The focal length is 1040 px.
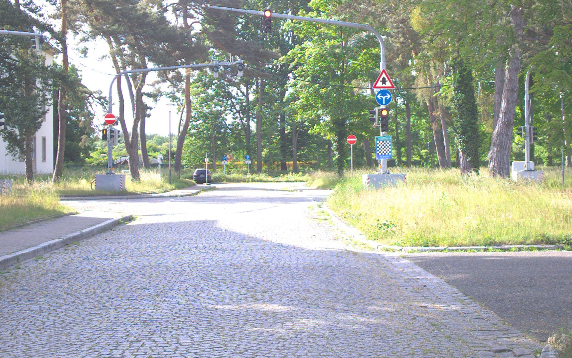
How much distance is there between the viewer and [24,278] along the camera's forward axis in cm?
1435

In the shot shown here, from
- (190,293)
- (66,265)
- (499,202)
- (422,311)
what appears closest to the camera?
(422,311)

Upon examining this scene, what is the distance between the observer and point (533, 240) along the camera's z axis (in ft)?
61.5

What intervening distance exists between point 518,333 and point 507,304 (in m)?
1.59

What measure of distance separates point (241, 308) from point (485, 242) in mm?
8830

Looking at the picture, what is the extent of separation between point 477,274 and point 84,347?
23.3 feet

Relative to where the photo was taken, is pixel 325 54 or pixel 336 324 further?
pixel 325 54

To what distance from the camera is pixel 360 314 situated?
10.7 m

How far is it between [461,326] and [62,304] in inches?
171

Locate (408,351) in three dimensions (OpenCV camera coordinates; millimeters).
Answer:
(1011, 1417, 8628)

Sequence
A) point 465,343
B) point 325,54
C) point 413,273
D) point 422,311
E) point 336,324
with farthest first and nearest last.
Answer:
point 325,54 > point 413,273 > point 422,311 > point 336,324 > point 465,343

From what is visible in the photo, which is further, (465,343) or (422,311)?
(422,311)

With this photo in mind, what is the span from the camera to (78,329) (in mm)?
9658

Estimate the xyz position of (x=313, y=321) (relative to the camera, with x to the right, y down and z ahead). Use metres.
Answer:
(0.26, 1.38, 10.17)

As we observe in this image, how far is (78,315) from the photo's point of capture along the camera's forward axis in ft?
34.7

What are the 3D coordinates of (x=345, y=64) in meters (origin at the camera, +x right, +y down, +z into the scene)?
(3.90, -7.48, 68.64)

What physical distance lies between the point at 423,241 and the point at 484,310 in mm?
8063

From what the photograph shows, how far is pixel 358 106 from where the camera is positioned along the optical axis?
65.3 metres

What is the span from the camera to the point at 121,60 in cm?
5534

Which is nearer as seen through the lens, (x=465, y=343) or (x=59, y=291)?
(x=465, y=343)

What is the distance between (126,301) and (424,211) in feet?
38.4

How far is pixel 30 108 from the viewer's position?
50.1 metres

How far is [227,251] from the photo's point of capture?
18.1m
